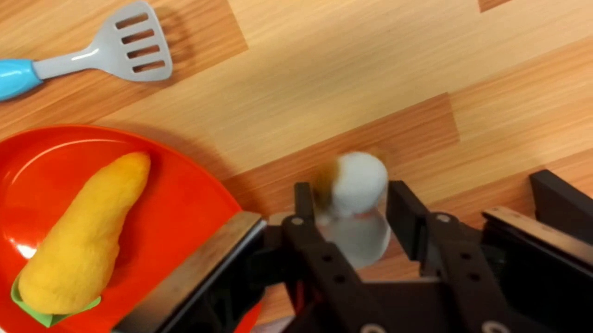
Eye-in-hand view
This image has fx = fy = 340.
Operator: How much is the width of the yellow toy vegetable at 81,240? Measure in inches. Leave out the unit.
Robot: 1.4
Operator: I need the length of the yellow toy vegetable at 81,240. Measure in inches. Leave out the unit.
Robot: 4.1
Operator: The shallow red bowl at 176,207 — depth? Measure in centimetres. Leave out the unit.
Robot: 20.6
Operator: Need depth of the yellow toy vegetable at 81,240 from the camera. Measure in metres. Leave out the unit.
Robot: 0.177
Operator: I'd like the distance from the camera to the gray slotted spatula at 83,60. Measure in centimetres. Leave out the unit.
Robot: 17.2
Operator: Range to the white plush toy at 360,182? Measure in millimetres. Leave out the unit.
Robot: 160
